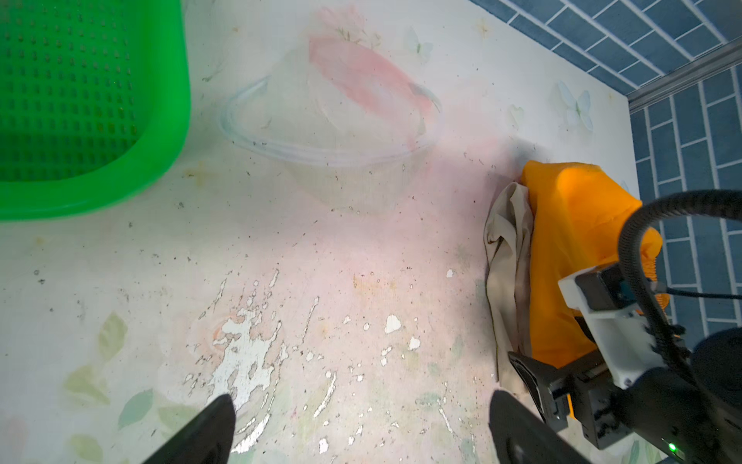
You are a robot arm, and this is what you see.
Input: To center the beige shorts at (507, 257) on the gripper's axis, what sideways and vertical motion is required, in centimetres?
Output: 19.9 centimeters to the right, 7.4 centimeters down
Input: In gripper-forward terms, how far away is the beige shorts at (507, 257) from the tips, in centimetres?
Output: 24.4 centimeters
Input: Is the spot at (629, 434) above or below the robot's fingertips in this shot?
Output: below
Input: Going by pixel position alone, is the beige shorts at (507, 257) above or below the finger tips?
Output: above
